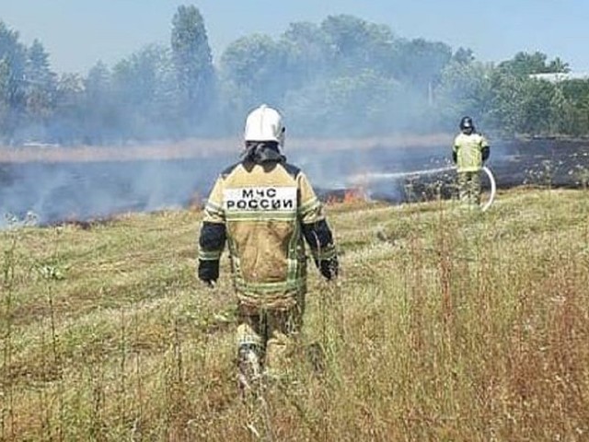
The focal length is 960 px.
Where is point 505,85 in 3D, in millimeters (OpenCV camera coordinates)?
(12982, -8343, 59039)

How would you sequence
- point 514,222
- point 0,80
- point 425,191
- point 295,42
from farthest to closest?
point 295,42, point 0,80, point 514,222, point 425,191

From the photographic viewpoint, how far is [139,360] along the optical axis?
6433 mm

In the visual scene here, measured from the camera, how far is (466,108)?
57.8 metres

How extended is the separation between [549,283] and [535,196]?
14.7 metres

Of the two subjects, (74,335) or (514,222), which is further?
(514,222)

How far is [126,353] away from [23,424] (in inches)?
73.2

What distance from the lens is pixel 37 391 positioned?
583 centimetres

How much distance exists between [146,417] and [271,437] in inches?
54.5

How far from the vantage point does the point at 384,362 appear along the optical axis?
4244mm

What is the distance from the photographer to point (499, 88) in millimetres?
59323

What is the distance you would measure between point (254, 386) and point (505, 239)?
17.5ft

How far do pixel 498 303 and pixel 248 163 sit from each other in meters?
1.51

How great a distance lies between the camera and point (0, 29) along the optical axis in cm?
4033

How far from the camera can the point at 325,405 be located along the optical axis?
12.7 feet

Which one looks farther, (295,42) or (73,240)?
(295,42)

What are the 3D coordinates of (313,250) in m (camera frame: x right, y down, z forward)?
(0.10, 0.16, 5.27)

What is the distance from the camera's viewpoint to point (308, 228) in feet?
17.1

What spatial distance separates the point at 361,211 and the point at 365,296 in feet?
40.9

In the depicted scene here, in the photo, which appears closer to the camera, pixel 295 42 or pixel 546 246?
pixel 546 246

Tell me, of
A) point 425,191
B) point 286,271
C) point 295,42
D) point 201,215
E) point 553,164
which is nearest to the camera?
point 286,271

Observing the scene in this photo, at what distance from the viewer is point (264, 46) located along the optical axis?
46886 mm

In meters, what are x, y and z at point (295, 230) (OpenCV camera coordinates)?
(0.01, 0.05, 5.18)
